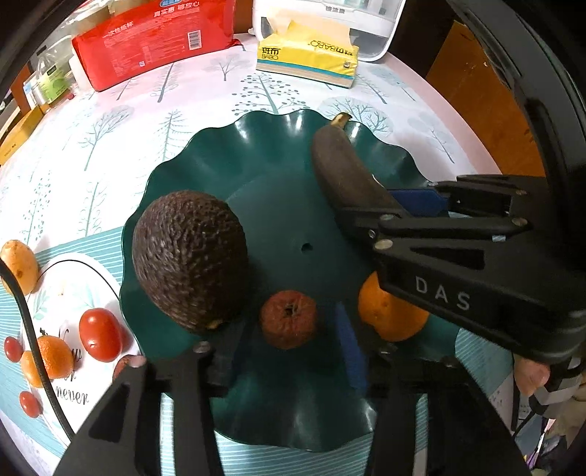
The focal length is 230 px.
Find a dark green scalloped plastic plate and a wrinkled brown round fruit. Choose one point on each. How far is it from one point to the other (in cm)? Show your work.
Dark green scalloped plastic plate: pixel (293, 399), depth ≈ 10.6 cm
Wrinkled brown round fruit: pixel (288, 316), depth ≈ 10.5 cm
Offset in the image plane ≈ 5.2 cm
Depth offset = 10.6 - 10.5 = 0.1 cm
Straight-line distance = √(offset in the image plane² + depth offset²) = √(5.2² + 0.1²) = 5.2 cm
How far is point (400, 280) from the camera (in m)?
0.067
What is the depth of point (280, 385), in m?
0.111
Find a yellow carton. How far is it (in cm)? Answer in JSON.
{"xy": [288, 55], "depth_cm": 21.4}
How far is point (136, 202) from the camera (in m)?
0.152
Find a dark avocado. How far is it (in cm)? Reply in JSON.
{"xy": [190, 255], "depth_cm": 8.3}
